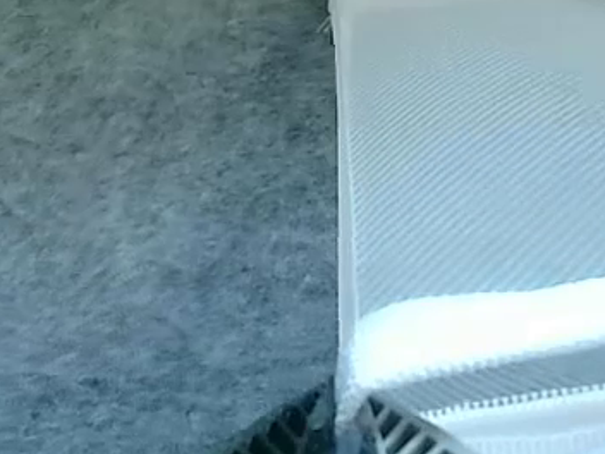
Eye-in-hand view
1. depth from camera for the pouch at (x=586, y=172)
roughly 0.215m
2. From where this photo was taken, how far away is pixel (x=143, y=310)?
roughly 0.233m
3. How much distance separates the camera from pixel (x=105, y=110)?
roughly 0.277m
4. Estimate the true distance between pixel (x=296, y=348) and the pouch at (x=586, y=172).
roughly 0.096m
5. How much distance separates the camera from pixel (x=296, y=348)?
roughly 0.220m
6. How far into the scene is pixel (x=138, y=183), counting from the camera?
roughly 0.258m
